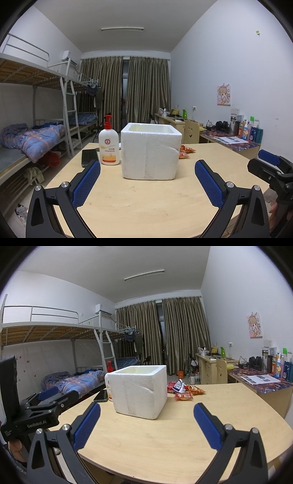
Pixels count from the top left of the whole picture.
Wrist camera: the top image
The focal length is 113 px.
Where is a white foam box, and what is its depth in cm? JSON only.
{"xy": [151, 153], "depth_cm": 32.1}
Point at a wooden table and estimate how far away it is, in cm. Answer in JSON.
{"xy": [146, 197], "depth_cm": 26.0}
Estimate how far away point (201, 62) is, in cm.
180.8
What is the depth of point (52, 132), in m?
1.07
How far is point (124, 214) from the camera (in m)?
0.20
